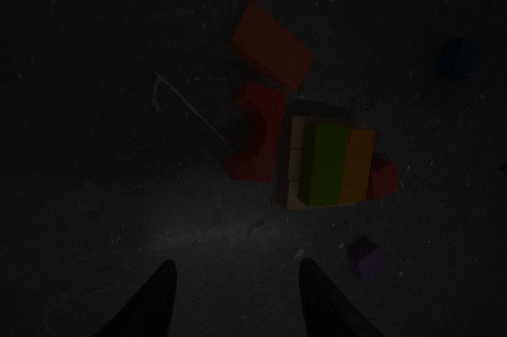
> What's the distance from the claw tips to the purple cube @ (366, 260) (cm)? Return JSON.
{"answer_cm": 17.7}
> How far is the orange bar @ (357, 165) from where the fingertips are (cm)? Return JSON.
{"answer_cm": 13.1}
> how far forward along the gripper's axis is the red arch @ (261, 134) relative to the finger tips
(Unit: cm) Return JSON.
{"answer_cm": 7.2}
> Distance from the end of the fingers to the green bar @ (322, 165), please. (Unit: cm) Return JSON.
{"answer_cm": 10.0}
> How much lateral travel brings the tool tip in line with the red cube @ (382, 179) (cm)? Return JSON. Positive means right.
{"right_cm": 14.4}
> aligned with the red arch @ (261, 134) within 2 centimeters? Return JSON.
{"answer": false}
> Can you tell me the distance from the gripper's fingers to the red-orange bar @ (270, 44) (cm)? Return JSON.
{"answer_cm": 13.8}
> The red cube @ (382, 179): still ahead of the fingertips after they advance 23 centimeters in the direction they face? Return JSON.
{"answer": false}
